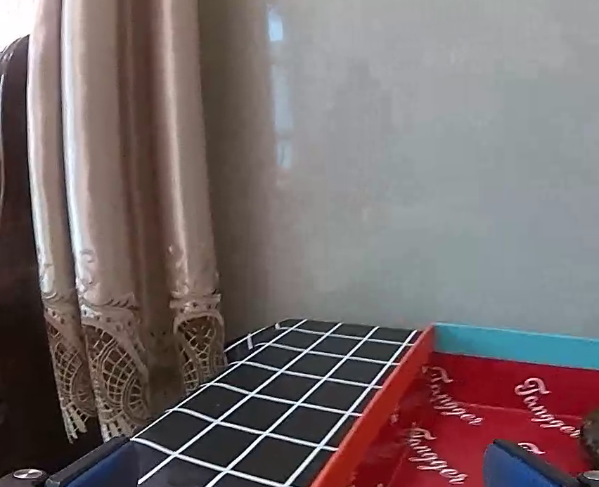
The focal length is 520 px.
Query: is point (596, 164) behind point (226, 194) depth-wise
(Y/N)
Result: N.
Query: So how far away from us is point (361, 11) in this picture (inches)?
Result: 20.8 in.
Query: How far from point (596, 164) is point (385, 265) (inches)?
Result: 9.7 in.
Query: Point (226, 194) to point (361, 11), how far (inches)?
Result: 10.5 in.
Query: Camera distance of point (385, 265) (inches)?
Result: 22.0 in.
Query: Measure the straight-line distance from point (89, 72) to point (309, 77). (Unit: inches)
Result: 9.3 in.
Query: Tell me the distance from the viewpoint to point (309, 77). (Unit: inches)
Result: 22.2 in.
Query: what is distance of point (89, 72) to the camera
(Unit: inches)
Result: 19.6 in.
